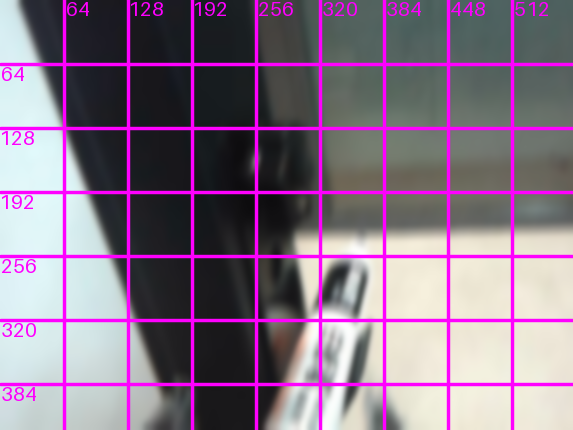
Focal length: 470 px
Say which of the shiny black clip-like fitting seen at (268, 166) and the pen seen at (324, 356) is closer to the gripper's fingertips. pen
